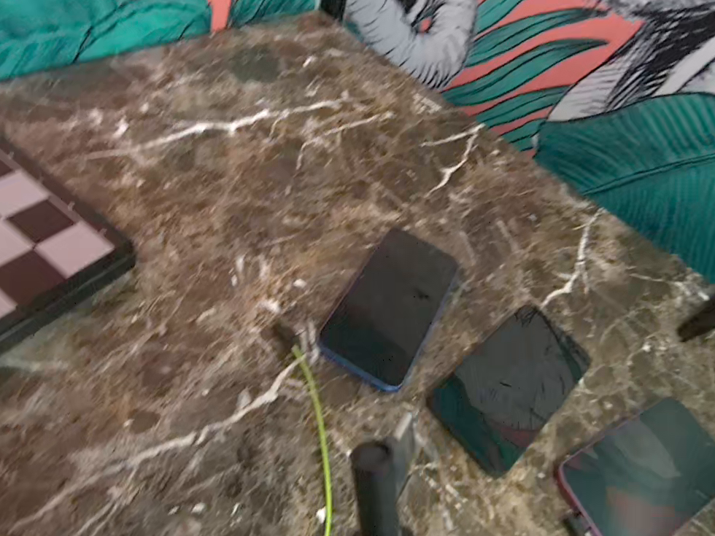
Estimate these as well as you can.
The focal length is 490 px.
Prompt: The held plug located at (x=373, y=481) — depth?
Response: 8.0cm

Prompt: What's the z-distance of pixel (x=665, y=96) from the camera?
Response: 53.9cm

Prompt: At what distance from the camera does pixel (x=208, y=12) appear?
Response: 63.7cm

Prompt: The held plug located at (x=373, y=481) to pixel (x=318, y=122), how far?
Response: 49.9cm

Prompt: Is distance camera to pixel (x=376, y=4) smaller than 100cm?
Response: Yep

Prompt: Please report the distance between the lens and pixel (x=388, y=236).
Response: 44.0cm

